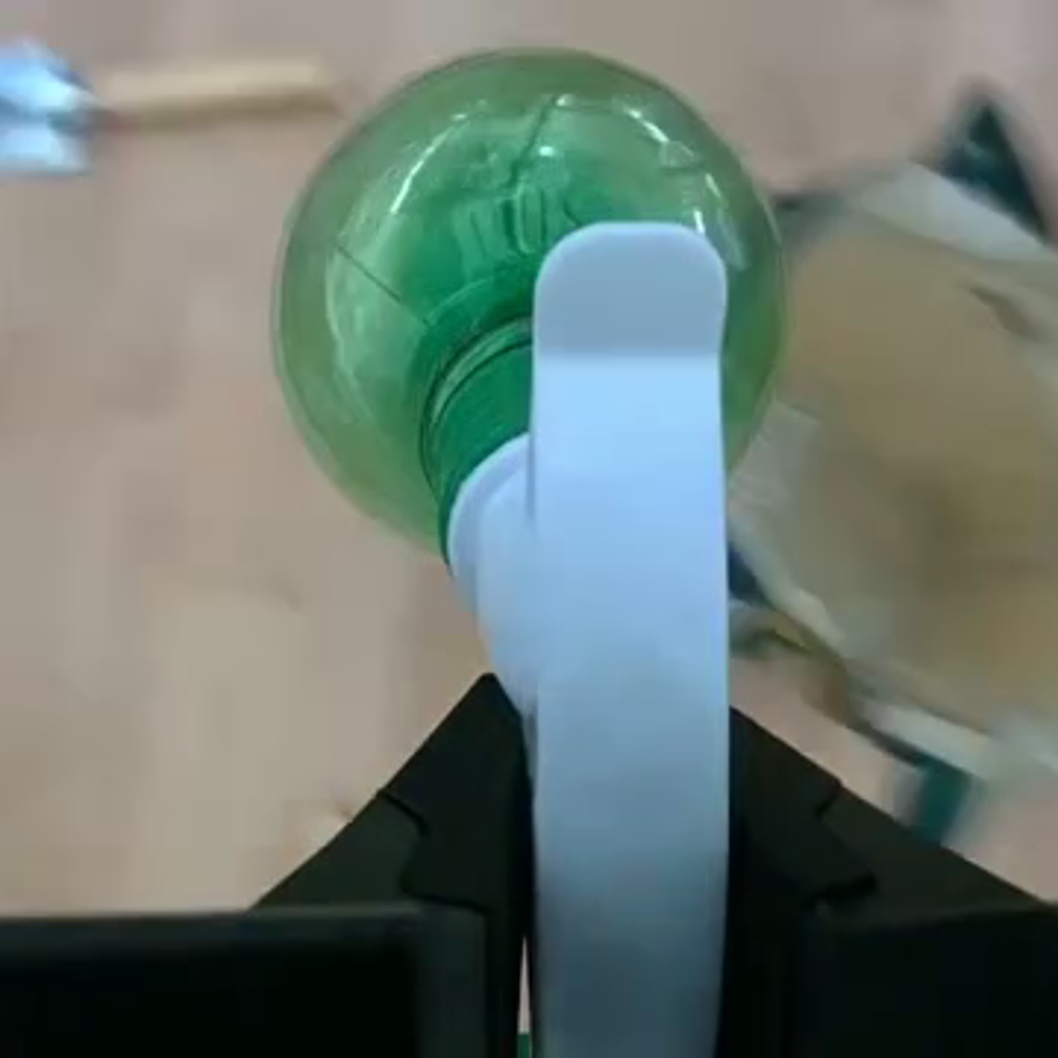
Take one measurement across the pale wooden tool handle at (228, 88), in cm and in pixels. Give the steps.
Physical span ≈ 9.3 cm
Opposite edges: (98, 99), (332, 81)
Span in pixels = √((332 − 98)² + (99 − 81)²) = 235 px
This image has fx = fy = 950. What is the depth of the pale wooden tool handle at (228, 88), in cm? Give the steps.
Depth = focal length × physical span / span in pixels = 950 × 9.3 / 235 = 37.6 cm
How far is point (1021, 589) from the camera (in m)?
0.314
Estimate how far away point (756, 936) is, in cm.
6.6
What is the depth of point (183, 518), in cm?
38.1
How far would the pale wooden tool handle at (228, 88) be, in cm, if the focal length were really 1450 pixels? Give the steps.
Depth = focal length × physical span / span in pixels = 1450 × 9.3 / 235 = 57.4 cm
